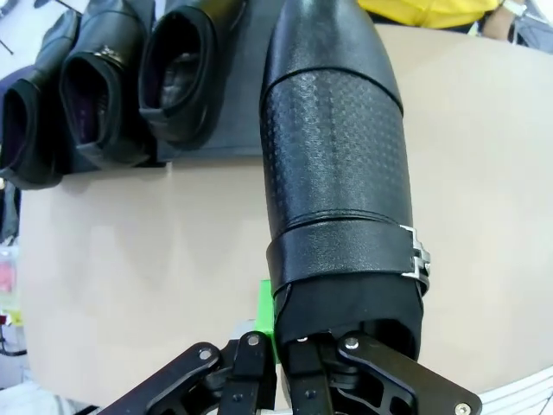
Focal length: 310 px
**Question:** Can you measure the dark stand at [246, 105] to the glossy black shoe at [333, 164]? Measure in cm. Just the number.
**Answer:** 25

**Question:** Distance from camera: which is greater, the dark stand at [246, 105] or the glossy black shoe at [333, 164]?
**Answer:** dark stand

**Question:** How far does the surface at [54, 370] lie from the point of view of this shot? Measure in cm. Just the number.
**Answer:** 38

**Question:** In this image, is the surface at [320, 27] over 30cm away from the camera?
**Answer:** no

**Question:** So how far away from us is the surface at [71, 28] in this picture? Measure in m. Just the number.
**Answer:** 0.32

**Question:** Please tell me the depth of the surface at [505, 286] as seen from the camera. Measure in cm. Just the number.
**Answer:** 37

